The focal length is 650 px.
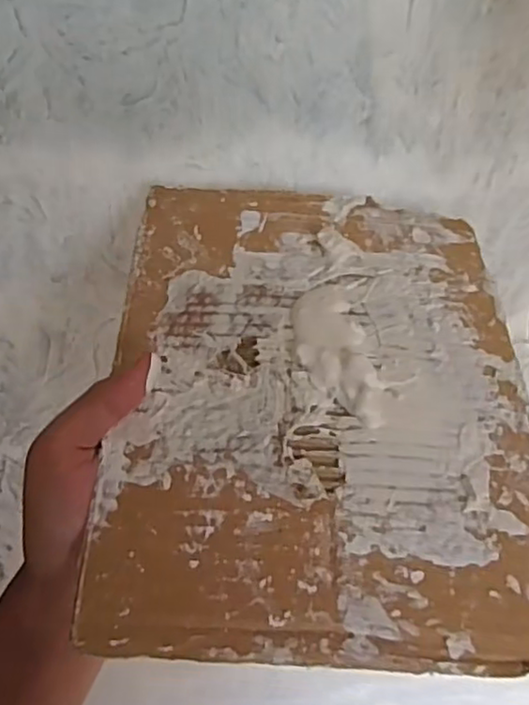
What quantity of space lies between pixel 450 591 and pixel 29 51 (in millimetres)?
322

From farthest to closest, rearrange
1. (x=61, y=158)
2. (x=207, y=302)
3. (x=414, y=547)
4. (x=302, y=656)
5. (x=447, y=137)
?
(x=447, y=137) → (x=61, y=158) → (x=207, y=302) → (x=414, y=547) → (x=302, y=656)

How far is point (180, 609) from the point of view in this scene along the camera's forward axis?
9.63 inches

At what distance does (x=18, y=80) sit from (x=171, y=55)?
8.3 centimetres

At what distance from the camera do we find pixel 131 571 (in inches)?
9.88

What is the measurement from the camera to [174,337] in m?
0.307

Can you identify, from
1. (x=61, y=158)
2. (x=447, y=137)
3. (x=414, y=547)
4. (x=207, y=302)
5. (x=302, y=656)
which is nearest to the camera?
(x=302, y=656)

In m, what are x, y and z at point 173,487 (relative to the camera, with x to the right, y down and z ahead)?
(-0.038, 0.054, 0.269)

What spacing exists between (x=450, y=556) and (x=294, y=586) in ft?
0.203

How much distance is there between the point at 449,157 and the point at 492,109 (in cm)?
3.6

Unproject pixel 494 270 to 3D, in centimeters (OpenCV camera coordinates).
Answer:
(15.9, -5.9, 46.4)

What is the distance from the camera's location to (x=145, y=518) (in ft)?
0.859

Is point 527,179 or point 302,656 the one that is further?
point 527,179

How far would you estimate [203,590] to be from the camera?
0.249 meters

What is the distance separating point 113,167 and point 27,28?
85 millimetres

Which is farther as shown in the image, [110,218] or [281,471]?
[110,218]

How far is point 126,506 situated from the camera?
0.868ft

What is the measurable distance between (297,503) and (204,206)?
7.05 inches

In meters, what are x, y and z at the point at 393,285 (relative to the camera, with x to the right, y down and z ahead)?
(0.066, -0.036, 0.340)

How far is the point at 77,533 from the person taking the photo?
26.0 cm

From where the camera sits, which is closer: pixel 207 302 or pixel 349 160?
pixel 207 302

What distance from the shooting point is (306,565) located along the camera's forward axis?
0.255 metres

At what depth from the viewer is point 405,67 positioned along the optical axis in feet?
1.221
